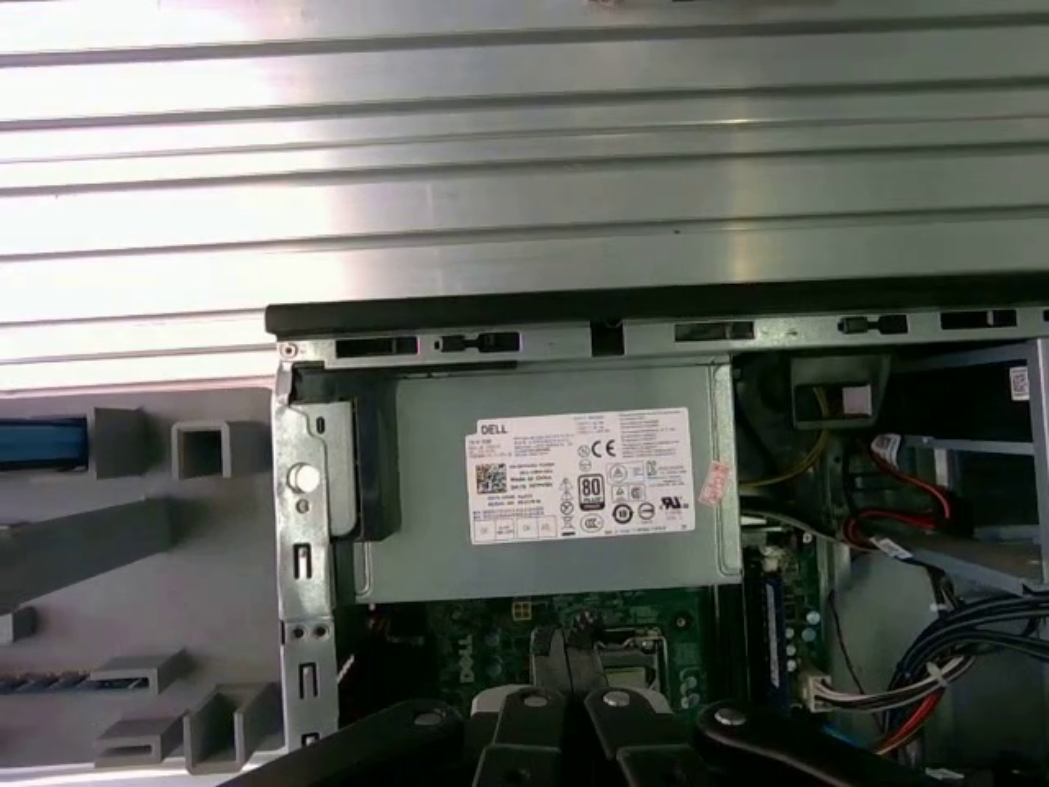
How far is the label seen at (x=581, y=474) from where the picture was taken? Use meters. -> About 0.222 m.
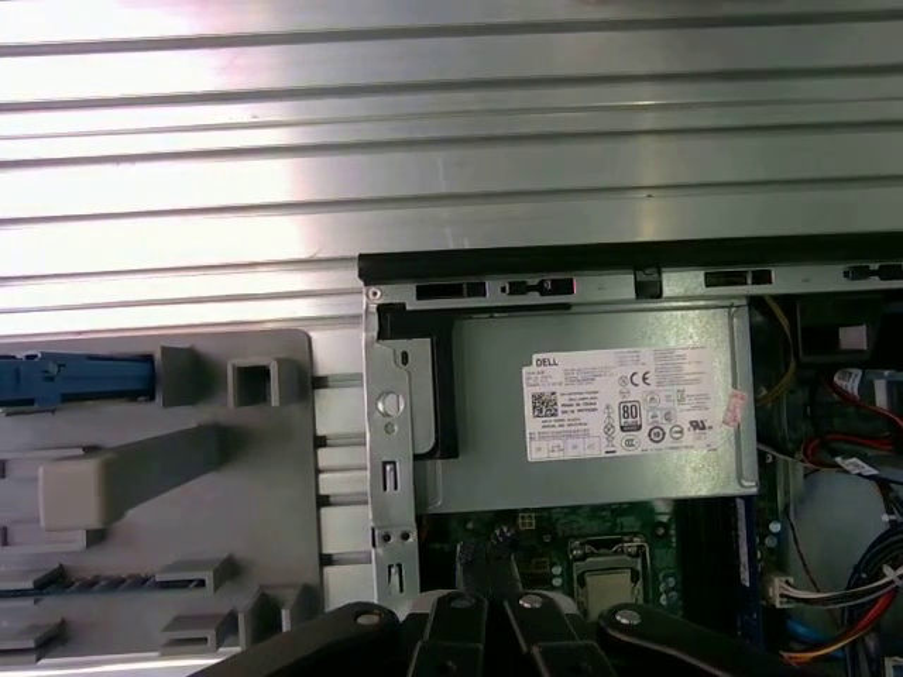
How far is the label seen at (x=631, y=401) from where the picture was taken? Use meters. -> About 0.222 m.
